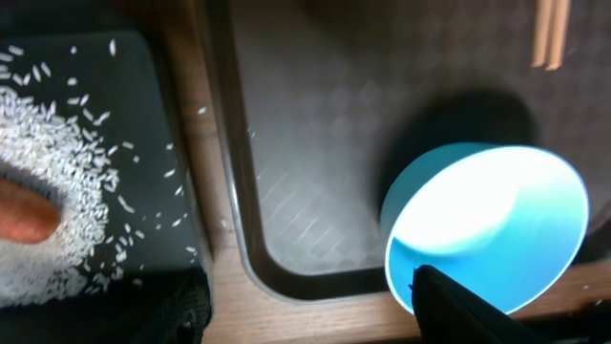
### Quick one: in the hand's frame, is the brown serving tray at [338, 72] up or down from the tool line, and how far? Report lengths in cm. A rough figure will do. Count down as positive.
-5

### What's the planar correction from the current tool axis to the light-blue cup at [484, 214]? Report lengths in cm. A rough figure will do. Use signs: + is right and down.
13, 5

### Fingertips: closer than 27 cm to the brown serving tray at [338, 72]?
yes

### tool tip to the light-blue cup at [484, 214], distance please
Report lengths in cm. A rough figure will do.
18

